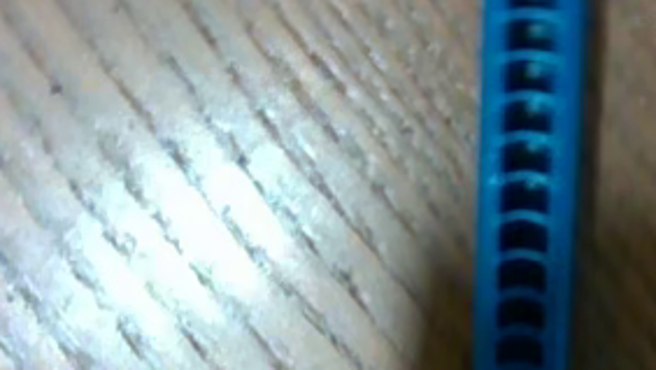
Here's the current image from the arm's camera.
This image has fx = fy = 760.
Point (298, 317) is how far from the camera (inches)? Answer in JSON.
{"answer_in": 3.9}
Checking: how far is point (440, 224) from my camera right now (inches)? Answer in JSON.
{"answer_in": 3.6}
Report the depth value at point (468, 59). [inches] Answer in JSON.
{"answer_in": 3.5}
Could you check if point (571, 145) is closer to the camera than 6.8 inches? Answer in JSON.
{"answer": true}
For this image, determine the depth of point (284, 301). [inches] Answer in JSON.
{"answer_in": 3.9}
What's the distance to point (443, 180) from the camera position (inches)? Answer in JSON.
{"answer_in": 3.6}
